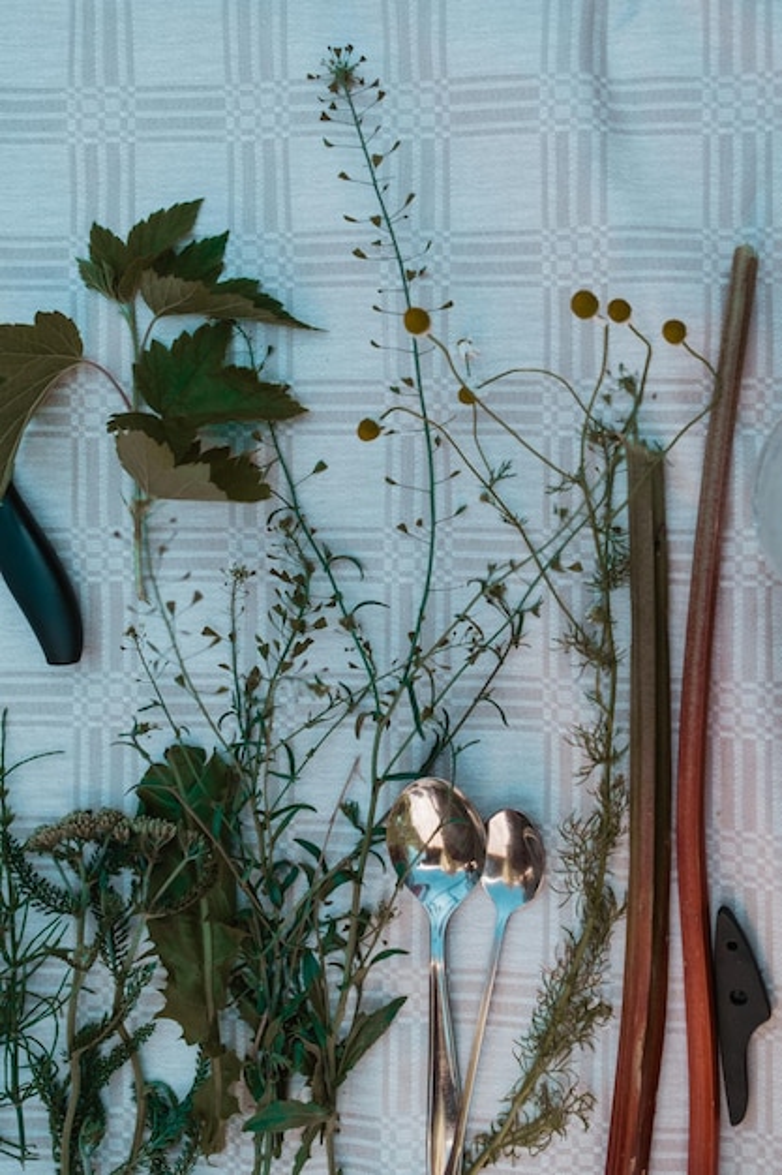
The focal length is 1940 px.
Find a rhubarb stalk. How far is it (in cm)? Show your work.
Location: (700, 727)
Edge pixels: (692, 1170), (745, 246)
Span in the image = √((745 - 692)² + (1170 - 246)²) = 926 px
Actual span ≈ 41.0 cm
Depth = focal length × actual span / span in the image = 1940 × 41.0 / 926 = 85.9 cm
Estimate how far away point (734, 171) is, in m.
0.874
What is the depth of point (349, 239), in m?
0.892
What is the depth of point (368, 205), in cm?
89.2
